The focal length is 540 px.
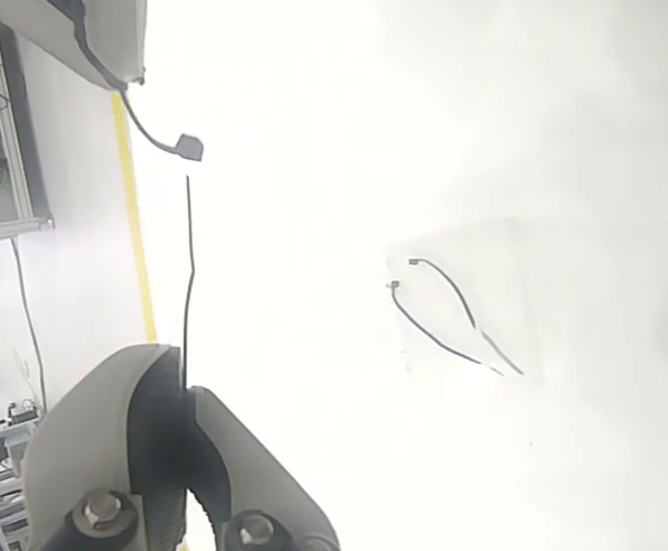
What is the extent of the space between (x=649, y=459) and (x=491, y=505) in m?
0.100

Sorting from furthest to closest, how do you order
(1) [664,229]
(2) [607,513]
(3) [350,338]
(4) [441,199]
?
(3) [350,338]
(4) [441,199]
(2) [607,513]
(1) [664,229]

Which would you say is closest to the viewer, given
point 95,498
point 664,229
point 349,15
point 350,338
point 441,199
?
point 95,498

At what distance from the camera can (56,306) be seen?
336.4 centimetres

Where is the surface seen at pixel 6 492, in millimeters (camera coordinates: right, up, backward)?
(-2451, -1590, -3430)

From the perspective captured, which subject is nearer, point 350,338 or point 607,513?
point 607,513

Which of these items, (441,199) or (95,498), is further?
(441,199)

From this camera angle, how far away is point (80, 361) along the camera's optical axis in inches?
127.50

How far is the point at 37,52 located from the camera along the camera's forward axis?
2.672 meters

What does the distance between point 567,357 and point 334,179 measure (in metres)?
0.193

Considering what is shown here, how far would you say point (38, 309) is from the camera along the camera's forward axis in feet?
12.247

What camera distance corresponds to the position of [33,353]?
4189 mm

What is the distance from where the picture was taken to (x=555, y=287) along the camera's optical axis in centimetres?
30.9

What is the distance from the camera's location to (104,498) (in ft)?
0.267

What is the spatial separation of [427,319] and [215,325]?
26.8 centimetres

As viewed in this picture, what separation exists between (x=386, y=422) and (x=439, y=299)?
105 mm

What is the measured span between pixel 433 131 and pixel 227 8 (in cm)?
22.7

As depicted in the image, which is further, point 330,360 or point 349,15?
point 330,360

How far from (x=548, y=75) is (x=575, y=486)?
8.18 inches

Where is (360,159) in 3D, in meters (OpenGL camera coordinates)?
(0.015, 0.074, -0.392)

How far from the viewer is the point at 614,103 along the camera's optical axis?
28.3 centimetres

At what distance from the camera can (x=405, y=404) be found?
0.392 metres

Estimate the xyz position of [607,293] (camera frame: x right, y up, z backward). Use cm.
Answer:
(12.7, -1.1, -29.3)
